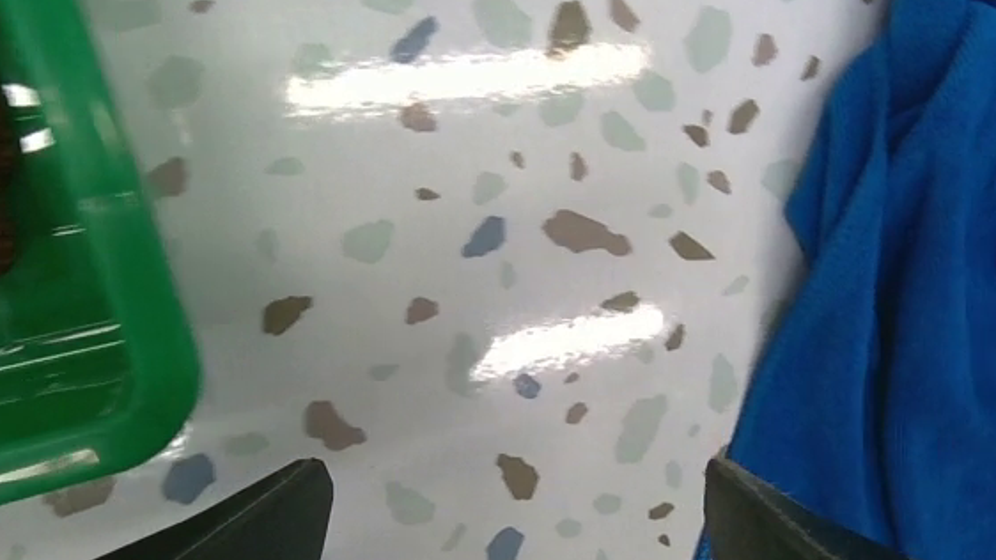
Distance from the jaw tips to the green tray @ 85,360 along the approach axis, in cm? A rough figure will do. 3
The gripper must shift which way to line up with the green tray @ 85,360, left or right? left
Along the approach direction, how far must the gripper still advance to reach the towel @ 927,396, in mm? 92
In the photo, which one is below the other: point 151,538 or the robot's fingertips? point 151,538
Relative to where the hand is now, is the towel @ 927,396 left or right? right
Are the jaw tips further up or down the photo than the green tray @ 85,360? down
